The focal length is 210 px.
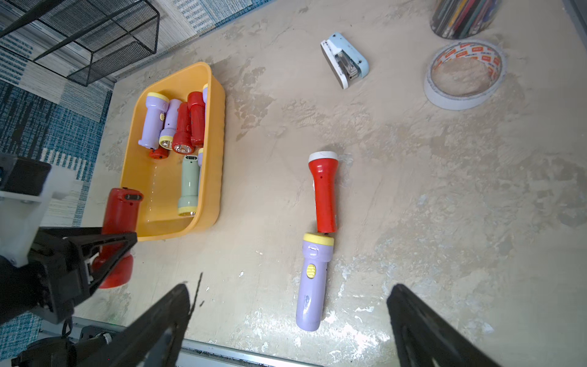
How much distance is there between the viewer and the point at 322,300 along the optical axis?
0.290 meters

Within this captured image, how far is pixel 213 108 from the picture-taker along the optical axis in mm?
426

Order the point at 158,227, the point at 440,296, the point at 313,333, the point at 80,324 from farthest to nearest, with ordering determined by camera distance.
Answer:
the point at 80,324
the point at 158,227
the point at 313,333
the point at 440,296

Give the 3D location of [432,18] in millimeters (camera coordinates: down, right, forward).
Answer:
(-248, 233, 336)

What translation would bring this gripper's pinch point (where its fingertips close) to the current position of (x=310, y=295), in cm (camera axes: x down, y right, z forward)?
(9.6, 2.8, 19.1)

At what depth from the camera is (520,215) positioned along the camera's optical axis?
250 millimetres

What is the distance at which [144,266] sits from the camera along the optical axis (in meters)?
0.478

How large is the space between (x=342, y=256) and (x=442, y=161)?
0.635ft

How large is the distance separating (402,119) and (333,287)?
0.269 m

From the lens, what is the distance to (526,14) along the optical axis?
0.970 ft

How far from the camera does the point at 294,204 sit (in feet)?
1.211

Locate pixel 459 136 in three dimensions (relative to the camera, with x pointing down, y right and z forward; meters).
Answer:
(-0.060, 0.242, 0.294)

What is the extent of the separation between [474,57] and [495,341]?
0.352m

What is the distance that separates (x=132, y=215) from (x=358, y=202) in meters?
0.333

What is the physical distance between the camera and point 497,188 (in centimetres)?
26.4

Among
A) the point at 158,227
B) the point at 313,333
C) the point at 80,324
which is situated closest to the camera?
the point at 313,333

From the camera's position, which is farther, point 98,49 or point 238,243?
point 98,49

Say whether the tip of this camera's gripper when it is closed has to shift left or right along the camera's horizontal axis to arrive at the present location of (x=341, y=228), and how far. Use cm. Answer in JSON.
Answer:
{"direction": "right", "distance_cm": 8.2}

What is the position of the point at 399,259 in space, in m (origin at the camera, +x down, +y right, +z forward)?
(0.101, 0.153, 0.288)

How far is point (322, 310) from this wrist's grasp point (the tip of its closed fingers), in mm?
234

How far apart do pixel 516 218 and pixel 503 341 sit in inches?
5.20

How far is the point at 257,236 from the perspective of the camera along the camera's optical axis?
15.05 inches

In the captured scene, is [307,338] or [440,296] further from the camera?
[307,338]

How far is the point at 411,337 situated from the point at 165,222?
0.525 metres

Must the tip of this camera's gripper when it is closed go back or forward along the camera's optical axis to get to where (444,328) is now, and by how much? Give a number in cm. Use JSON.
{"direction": "back", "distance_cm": 2.6}

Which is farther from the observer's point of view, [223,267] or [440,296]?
[223,267]

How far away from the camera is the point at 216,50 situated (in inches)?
22.23
